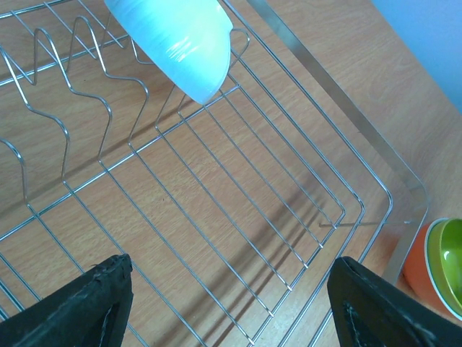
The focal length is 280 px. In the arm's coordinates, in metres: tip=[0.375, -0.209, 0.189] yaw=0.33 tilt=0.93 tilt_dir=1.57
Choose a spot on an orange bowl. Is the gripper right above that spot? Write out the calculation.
Orange bowl: pixel (415, 269)
Going straight down, the gripper lands at: (151, 284)
Gap right in the picture ≈ 0.296 m
Gap up in the picture ≈ 0.020 m
Picture right, in the arm's axes = (cos(yaw), sin(yaw)) = (cos(0.33), sin(0.33)) = (0.946, 0.324)
Picture up, in the arm's axes = (-sin(yaw), cos(yaw)) = (-0.324, 0.946)
Move = gap right * picture right + gap up * picture up = 0.296 * (0.946, 0.324) + 0.020 * (-0.324, 0.946) = (0.274, 0.115) m
Goal = tip + move = (0.375, -0.209) + (0.274, 0.115) = (0.649, -0.094) m
Distance to move = sqrt(0.274^2 + 0.115^2) = 0.297 m
Lined up (within 0.02 m)? 0.297 >= 0.02, so no
